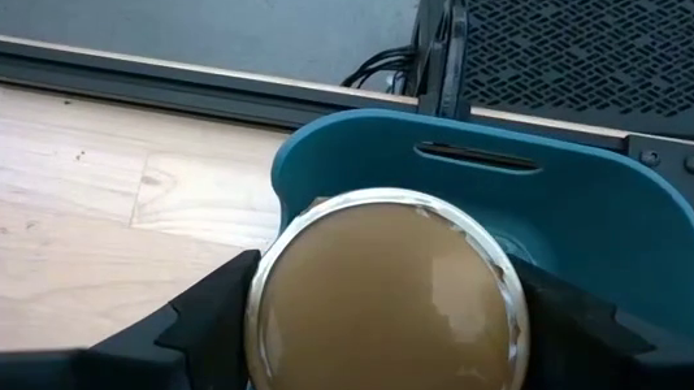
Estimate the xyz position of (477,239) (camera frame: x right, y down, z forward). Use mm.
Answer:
(27, 9, 86)

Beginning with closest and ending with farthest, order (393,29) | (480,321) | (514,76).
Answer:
1. (480,321)
2. (514,76)
3. (393,29)

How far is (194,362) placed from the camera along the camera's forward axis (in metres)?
0.062

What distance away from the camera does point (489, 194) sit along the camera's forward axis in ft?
0.602

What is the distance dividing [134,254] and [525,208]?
0.192 meters

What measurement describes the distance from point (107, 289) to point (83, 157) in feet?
0.238

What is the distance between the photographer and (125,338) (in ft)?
0.205

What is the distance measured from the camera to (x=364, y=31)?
3.703ft

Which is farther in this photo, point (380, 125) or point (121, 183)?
point (121, 183)

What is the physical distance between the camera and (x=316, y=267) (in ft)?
0.280

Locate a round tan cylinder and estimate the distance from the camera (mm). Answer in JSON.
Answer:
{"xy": [386, 311], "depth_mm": 83}

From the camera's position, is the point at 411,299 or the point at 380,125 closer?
the point at 411,299

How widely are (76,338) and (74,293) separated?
0.074ft

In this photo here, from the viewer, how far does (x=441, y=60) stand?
19.7 centimetres

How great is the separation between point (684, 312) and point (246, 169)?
0.190 metres

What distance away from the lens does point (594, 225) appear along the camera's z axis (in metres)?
0.171

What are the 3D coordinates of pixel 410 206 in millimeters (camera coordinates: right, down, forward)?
(13, 2, 88)

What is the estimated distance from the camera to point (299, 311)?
8.4 centimetres
